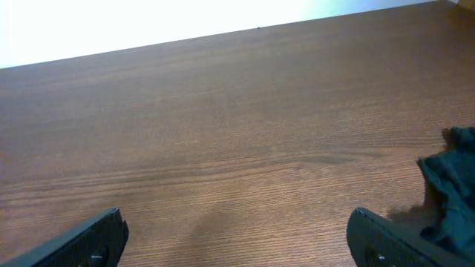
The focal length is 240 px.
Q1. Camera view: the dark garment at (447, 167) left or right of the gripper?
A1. Right.

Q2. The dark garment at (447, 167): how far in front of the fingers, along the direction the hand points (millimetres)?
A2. 132 millimetres.

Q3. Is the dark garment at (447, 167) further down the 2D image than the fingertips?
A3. No.

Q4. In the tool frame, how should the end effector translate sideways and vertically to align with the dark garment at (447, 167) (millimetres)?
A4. 211 millimetres to the right, 60 millimetres down.

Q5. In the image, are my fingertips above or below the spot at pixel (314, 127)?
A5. Below.

